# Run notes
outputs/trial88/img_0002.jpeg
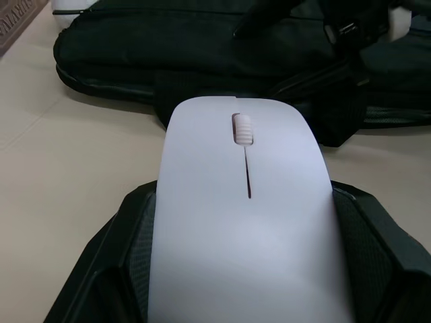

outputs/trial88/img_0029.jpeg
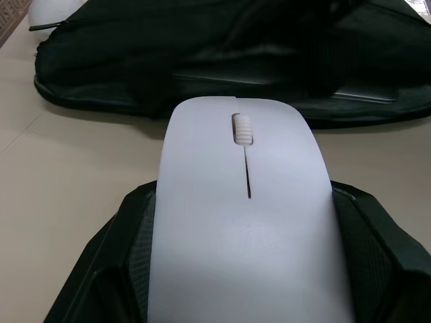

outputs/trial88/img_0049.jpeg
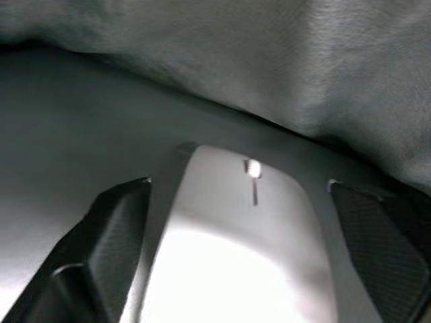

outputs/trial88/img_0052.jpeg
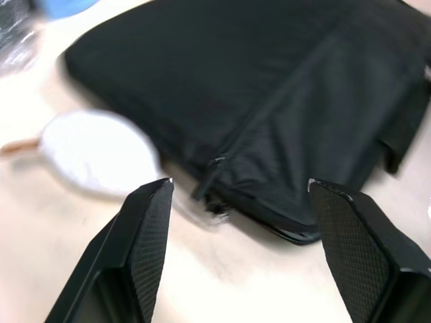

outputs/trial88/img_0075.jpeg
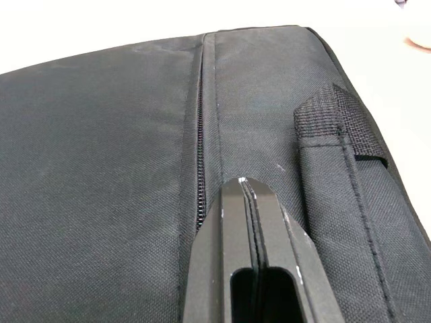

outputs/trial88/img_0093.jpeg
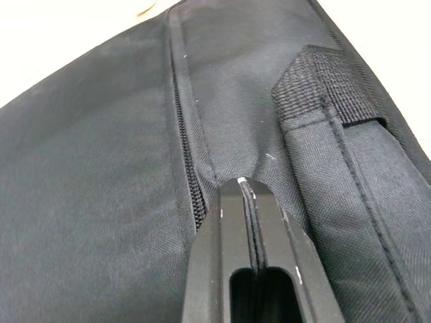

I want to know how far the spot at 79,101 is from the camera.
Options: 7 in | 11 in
7 in
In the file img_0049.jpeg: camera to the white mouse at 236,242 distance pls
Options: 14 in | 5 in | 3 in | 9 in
3 in
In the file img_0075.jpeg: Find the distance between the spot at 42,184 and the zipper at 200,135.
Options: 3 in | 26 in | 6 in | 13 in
3 in
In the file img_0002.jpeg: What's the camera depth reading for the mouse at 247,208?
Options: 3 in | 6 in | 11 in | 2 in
3 in
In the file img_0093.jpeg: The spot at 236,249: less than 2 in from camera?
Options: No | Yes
No
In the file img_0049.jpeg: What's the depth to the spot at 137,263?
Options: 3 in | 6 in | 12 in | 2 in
3 in
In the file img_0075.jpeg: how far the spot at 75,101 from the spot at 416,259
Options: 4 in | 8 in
8 in
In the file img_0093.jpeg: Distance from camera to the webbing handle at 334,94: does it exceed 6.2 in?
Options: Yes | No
No
